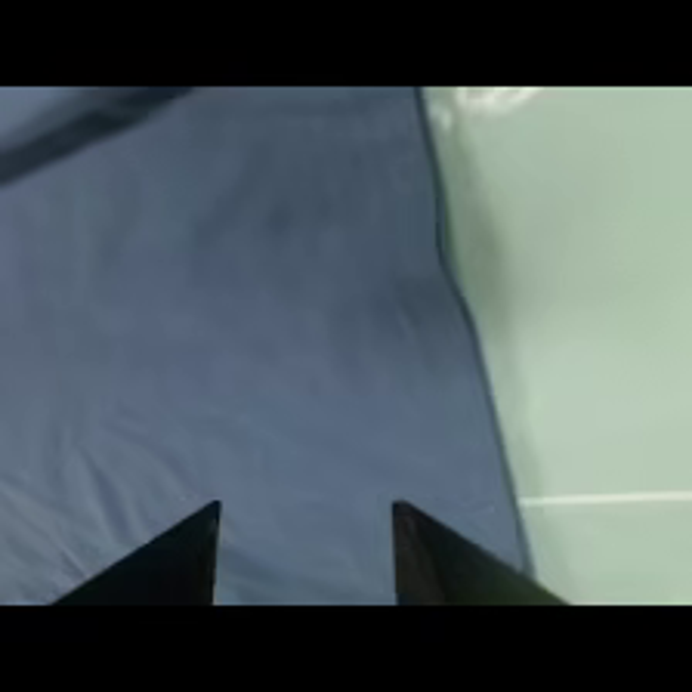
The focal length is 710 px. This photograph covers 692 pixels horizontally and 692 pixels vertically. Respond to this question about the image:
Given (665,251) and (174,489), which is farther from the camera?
(174,489)

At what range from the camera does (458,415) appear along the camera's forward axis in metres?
0.22

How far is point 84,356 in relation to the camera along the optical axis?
311 millimetres

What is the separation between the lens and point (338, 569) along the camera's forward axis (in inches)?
10.72

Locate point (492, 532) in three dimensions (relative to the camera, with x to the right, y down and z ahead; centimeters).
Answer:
(6.3, 4.8, 23.1)

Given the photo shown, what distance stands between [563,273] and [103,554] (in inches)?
10.31

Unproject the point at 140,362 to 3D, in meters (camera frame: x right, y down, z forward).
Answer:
(-0.066, -0.009, 0.294)

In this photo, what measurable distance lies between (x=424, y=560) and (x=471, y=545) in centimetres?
1.1

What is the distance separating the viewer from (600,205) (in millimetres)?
182

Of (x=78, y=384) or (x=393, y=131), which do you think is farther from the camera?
(x=78, y=384)

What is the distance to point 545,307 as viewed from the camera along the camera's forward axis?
0.20m

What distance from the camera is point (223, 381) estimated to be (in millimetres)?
272

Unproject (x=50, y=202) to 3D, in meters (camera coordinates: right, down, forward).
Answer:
(-0.102, -0.074, 0.289)

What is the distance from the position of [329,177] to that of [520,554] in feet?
0.44

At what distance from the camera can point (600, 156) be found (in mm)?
178

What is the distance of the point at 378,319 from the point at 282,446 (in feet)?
0.22

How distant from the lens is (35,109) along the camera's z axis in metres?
0.28

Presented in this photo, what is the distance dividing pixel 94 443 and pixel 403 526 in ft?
0.63

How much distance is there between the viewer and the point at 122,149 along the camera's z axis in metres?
0.26

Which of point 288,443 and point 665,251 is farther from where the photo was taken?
point 288,443

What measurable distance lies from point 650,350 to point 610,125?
0.192 feet
